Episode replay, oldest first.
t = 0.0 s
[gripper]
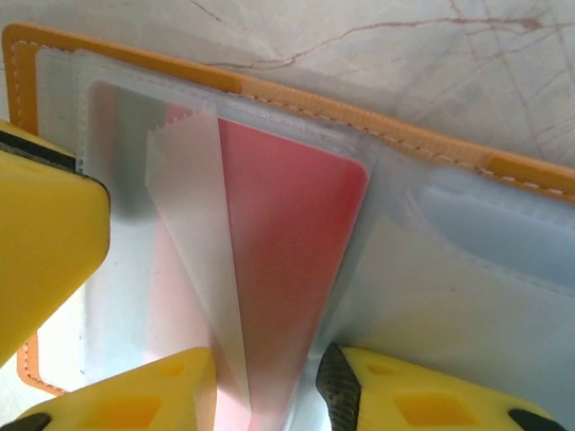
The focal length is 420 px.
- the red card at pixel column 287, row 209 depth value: 7 cm
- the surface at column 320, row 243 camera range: 8 cm
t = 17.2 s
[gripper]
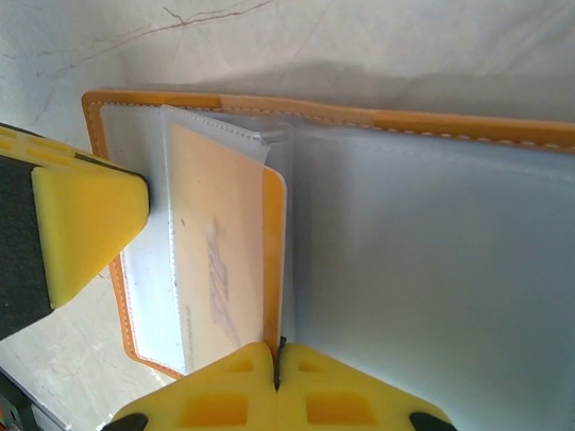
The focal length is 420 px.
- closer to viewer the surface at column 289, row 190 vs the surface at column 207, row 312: the surface at column 289, row 190
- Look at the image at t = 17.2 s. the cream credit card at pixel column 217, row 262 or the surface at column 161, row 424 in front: the surface at column 161, row 424
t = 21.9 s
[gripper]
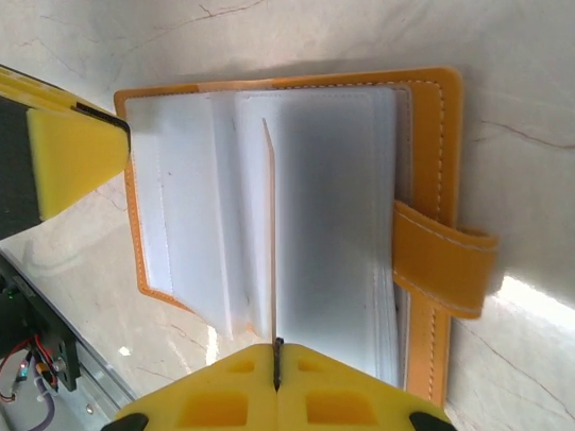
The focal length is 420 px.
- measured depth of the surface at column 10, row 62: 29 cm
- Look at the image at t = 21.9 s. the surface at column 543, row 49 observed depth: 9 cm
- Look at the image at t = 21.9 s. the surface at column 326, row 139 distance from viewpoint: 12 cm
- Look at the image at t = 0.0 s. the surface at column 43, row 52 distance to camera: 9 cm
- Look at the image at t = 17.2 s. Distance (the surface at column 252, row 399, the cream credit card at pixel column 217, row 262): 5 cm
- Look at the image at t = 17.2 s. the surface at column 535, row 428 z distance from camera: 9 cm
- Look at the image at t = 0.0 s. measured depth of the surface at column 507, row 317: 7 cm
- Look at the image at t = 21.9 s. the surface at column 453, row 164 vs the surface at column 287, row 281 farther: the surface at column 287, row 281
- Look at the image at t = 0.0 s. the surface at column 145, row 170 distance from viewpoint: 8 cm
